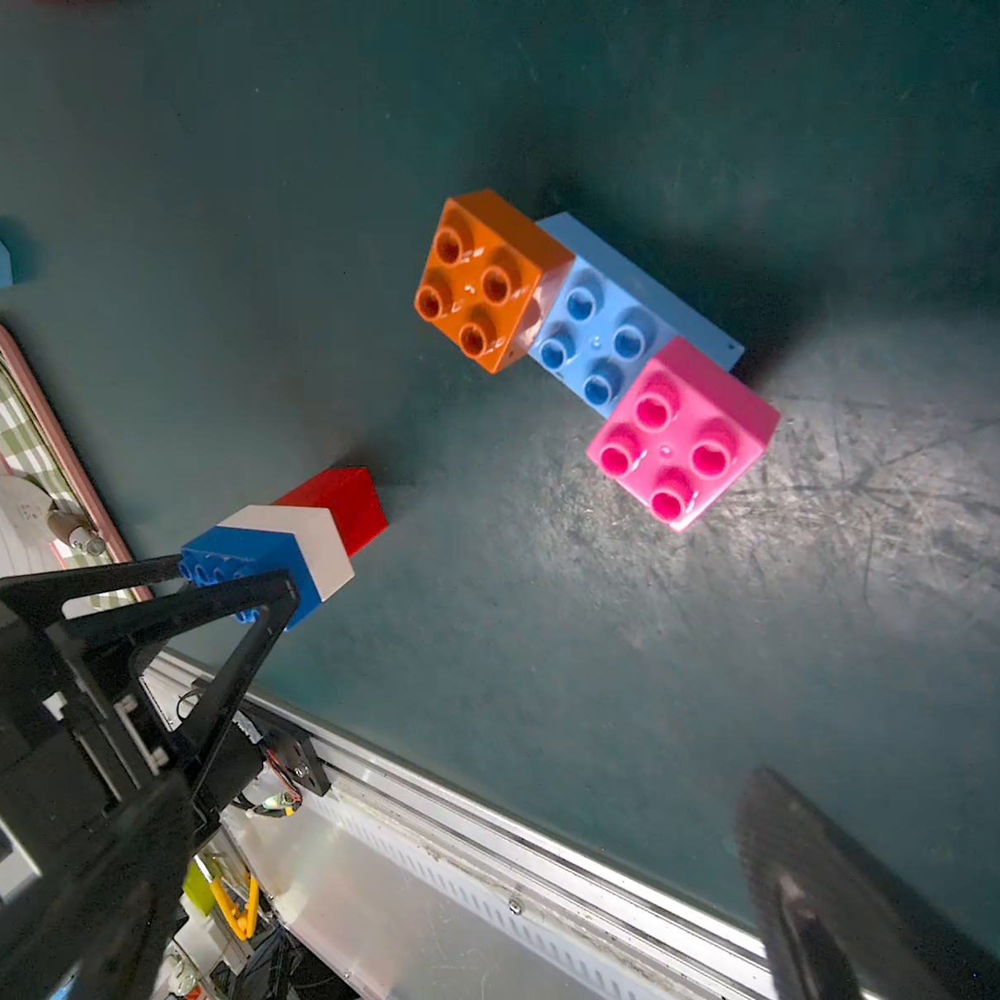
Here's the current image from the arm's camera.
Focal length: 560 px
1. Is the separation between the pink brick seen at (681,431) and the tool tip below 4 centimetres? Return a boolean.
false
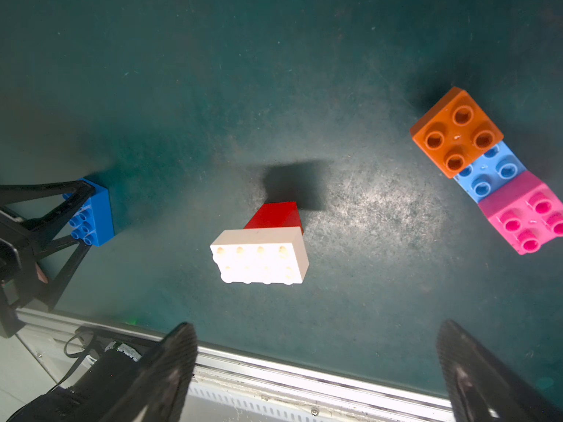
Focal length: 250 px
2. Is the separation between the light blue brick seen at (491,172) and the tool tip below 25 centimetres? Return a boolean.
true
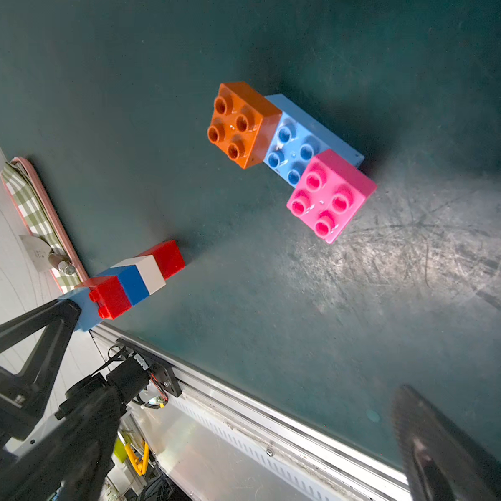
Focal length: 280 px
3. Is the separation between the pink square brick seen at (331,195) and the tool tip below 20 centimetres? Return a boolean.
true
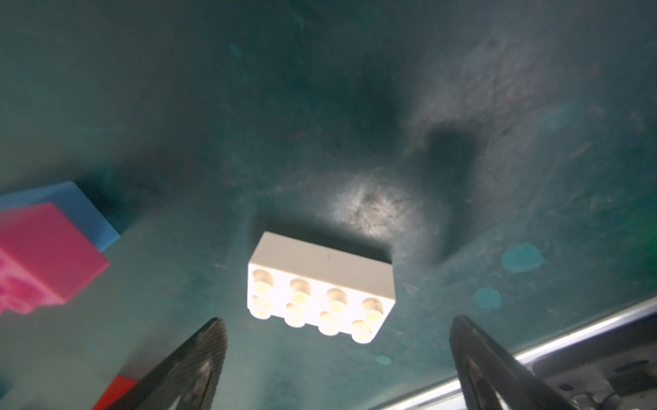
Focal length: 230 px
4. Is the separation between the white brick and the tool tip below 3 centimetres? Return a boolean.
true
